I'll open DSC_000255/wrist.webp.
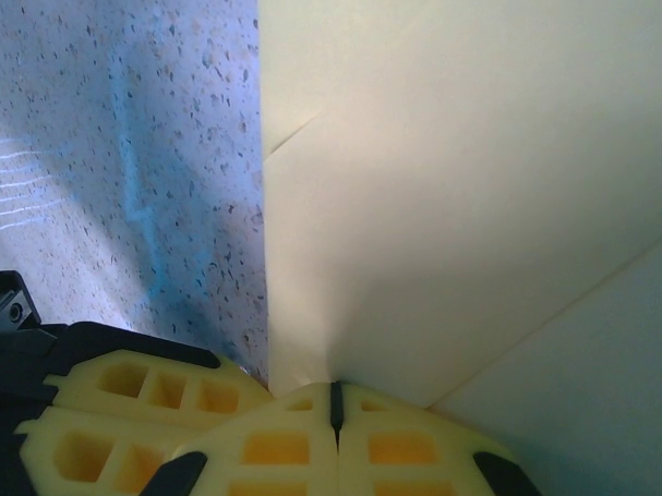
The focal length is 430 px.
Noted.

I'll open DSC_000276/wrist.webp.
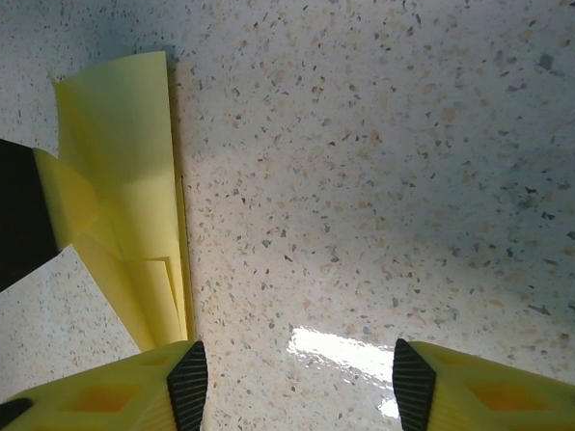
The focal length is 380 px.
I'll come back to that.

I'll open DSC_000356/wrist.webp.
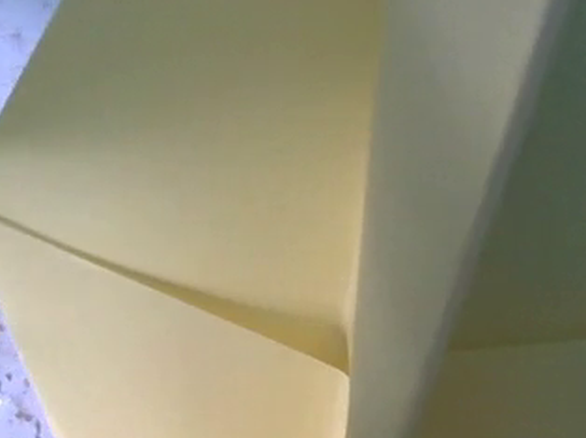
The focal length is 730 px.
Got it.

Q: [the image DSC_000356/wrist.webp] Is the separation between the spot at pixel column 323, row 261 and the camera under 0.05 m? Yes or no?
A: No
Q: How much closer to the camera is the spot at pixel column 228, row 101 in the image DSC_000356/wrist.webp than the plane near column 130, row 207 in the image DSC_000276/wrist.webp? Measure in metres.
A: 0.112 m
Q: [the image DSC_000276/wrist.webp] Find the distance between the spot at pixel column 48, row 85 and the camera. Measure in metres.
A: 0.249 m
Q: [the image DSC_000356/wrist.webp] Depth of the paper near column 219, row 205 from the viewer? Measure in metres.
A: 0.089 m
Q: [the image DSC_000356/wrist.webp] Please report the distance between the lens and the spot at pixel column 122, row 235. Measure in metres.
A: 0.089 m
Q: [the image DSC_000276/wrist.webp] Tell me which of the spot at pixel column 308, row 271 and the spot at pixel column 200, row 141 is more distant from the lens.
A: The spot at pixel column 200, row 141
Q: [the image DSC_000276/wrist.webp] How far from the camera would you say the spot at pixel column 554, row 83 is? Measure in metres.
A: 0.100 m
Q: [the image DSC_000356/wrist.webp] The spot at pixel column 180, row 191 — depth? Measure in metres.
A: 0.088 m
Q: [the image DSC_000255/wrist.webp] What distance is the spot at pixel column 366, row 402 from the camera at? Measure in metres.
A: 0.080 m
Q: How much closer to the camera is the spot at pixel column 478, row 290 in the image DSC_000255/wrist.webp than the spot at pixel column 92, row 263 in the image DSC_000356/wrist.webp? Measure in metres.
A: 0.027 m
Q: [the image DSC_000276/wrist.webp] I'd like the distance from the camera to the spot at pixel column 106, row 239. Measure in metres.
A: 0.205 m
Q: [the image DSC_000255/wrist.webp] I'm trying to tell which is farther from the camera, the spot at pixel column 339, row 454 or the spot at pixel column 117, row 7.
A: The spot at pixel column 117, row 7
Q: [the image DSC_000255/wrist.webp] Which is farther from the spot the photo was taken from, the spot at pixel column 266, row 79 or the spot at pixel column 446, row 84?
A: The spot at pixel column 266, row 79
